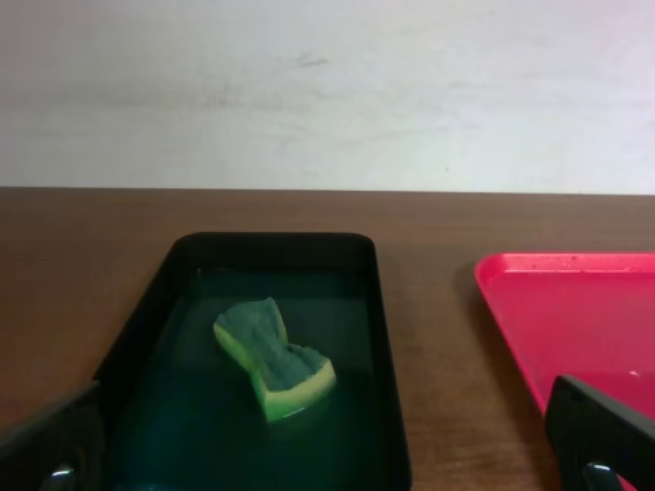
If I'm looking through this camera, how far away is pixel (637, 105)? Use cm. 55.5 cm
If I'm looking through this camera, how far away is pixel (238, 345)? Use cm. 32.1 cm
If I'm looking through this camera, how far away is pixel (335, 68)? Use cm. 54.4 cm
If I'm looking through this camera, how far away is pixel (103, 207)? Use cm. 58.0 cm
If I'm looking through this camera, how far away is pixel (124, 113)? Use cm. 58.0 cm
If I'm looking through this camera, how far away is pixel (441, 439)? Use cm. 28.1 cm
